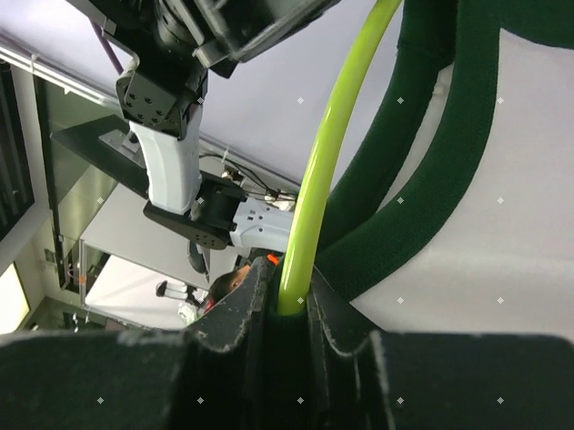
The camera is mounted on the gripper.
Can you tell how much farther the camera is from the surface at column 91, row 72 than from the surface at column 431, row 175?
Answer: About 580 mm
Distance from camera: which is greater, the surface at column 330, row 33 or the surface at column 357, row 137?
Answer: The surface at column 357, row 137
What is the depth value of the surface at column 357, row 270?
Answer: About 142 mm
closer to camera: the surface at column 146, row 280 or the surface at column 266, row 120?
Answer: The surface at column 266, row 120
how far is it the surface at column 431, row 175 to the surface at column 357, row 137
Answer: About 600 mm
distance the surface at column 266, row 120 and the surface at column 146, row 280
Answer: About 2111 mm
